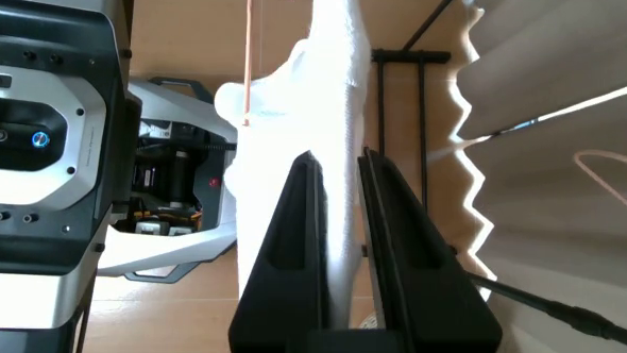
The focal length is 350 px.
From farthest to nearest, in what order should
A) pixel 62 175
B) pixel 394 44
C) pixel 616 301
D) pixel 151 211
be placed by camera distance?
pixel 394 44, pixel 151 211, pixel 616 301, pixel 62 175

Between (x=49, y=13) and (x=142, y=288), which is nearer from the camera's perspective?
(x=49, y=13)

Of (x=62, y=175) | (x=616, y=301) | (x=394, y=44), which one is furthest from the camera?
(x=394, y=44)

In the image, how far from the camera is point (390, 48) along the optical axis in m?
1.273

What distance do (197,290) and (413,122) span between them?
3.145ft

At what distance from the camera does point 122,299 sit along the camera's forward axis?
1136 millimetres

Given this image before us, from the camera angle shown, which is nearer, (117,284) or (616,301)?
(616,301)

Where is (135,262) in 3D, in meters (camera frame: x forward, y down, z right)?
(0.864, 0.215, -0.448)

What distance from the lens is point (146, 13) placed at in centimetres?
118.7

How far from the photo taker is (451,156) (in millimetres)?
1246

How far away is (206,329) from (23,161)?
0.959 m

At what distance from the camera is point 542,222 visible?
39.31 inches

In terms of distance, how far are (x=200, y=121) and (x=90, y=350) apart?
840 millimetres

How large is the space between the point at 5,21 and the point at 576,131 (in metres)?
1.090

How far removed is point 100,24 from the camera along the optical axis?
0.372 metres

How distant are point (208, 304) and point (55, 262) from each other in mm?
888

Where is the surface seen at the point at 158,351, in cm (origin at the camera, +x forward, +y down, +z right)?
(113.1, 57.9, -51.2)

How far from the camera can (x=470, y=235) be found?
4.016ft

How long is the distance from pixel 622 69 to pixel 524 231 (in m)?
0.566

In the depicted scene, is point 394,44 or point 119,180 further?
point 394,44

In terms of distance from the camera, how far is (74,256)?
1.150 feet

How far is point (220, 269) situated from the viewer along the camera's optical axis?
3.822ft

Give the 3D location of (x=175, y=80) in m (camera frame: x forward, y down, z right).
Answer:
(1.031, -0.289, -0.413)
